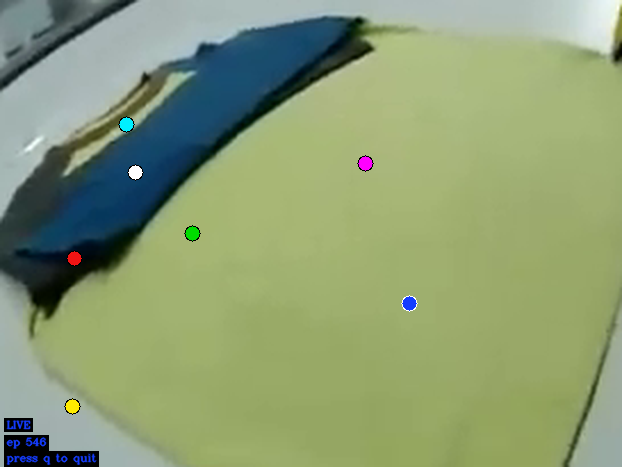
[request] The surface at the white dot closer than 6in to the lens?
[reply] no
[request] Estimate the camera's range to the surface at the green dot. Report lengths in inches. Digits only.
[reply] 9.4
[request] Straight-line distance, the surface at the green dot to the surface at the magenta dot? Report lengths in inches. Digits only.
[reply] 3.7
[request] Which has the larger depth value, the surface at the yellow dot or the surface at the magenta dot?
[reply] surface at the magenta dot
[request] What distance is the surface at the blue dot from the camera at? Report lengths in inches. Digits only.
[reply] 6.7
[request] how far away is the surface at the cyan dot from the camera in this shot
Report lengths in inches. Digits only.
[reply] 14.9
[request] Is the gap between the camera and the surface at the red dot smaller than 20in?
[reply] yes
